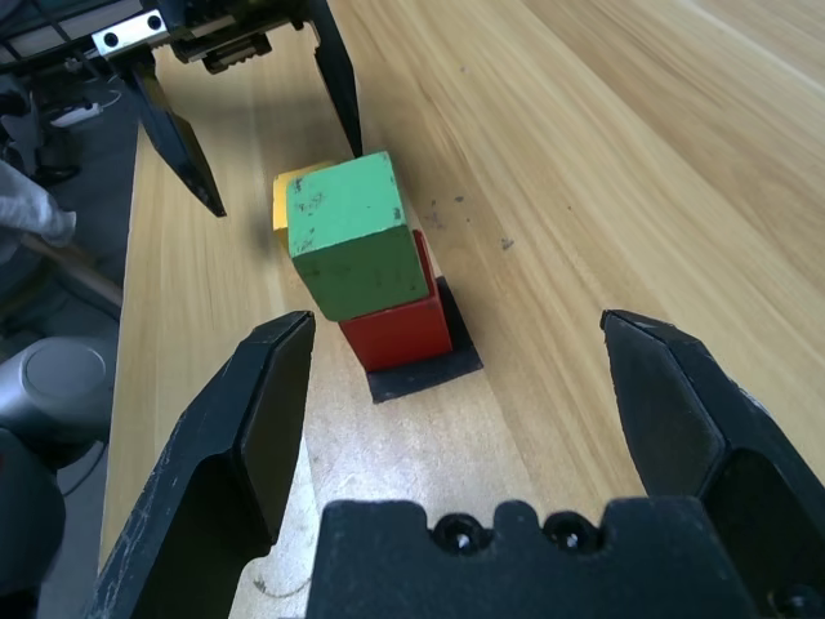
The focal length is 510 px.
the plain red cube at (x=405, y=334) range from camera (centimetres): 20.8
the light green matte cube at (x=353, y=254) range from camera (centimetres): 17.1
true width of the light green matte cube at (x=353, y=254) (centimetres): 3.9
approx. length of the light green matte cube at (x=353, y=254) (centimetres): 5.5
